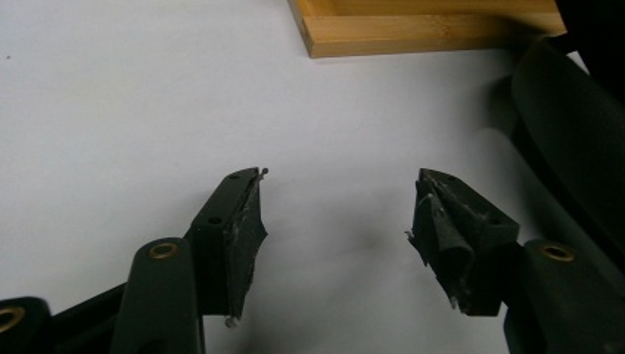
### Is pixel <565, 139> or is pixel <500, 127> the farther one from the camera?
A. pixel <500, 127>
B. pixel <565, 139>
A.

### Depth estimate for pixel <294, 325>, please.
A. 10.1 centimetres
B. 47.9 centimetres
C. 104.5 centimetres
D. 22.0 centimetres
A.

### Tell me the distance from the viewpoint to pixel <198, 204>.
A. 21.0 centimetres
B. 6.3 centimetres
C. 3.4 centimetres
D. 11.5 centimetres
D.

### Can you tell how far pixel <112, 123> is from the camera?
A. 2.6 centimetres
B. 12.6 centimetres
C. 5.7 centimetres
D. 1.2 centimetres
B.

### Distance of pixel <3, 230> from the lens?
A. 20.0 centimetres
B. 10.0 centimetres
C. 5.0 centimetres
B.

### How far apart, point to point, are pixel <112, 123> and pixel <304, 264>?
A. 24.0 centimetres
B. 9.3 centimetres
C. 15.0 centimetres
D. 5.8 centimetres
B.

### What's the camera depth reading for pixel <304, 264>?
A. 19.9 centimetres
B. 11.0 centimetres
B.

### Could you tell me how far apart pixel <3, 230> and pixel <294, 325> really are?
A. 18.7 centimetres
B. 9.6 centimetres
B.

